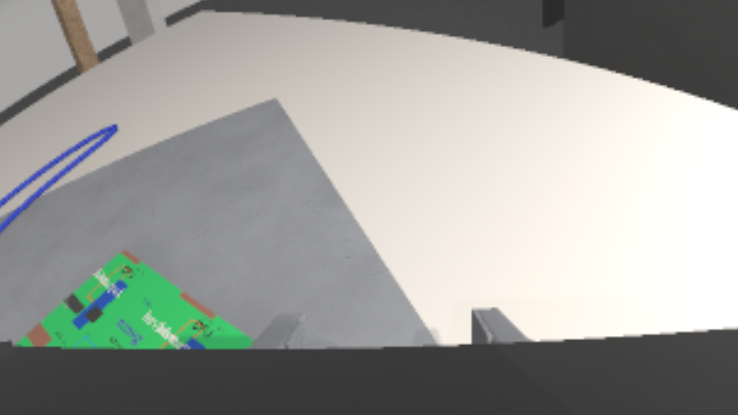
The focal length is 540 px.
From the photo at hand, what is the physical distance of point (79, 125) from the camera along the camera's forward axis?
0.498m

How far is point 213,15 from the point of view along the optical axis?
0.719 meters

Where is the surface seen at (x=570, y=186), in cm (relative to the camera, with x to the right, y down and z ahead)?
(11.3, -1.3, 28.7)

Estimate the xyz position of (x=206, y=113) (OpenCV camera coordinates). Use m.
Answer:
(-0.139, -0.083, 0.444)

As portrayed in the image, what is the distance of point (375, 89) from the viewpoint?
0.421 metres

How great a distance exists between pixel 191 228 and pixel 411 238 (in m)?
0.136

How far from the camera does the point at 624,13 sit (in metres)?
1.198

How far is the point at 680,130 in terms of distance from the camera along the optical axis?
319mm

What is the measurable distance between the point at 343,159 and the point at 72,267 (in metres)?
0.189

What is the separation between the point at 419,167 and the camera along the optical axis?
0.323 metres

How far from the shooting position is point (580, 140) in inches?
12.70

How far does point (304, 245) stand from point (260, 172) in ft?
0.289

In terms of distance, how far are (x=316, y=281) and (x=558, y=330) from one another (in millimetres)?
117

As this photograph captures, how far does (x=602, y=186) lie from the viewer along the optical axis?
0.928ft

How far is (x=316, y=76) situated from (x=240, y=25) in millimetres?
247

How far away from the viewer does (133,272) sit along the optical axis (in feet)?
0.864

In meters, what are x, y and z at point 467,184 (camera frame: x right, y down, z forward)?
(0.056, -0.014, 0.302)
